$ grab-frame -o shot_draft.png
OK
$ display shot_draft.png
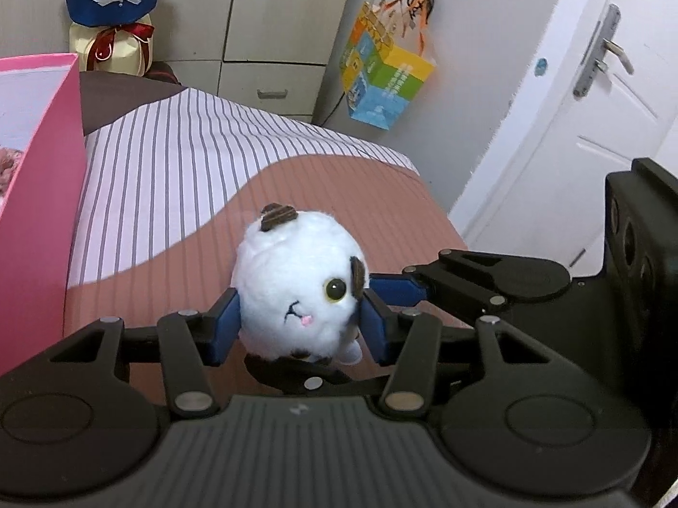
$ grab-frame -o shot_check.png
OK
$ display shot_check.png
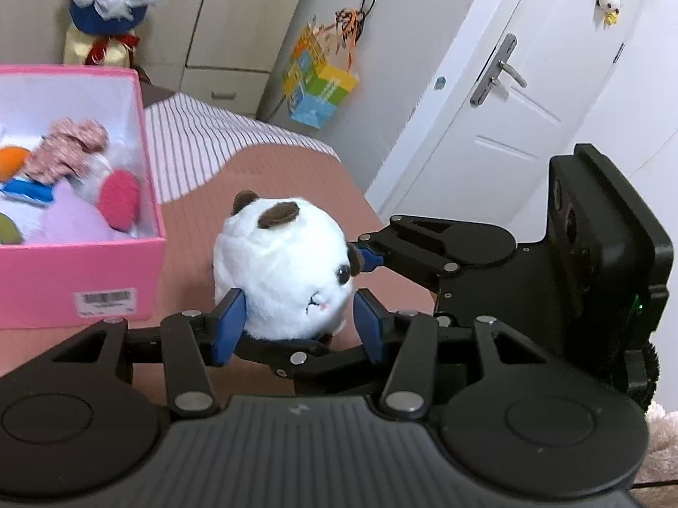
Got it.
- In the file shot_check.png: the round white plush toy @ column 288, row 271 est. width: 65 mm
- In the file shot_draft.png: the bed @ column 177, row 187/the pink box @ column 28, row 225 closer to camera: the pink box
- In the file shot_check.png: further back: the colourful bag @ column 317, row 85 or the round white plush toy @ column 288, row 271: the colourful bag
